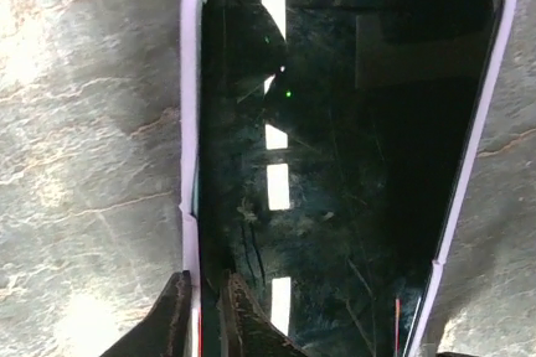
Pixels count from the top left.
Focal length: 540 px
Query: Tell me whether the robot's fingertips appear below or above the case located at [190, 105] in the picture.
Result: below
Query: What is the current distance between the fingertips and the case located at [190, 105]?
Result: roughly 2.0 in
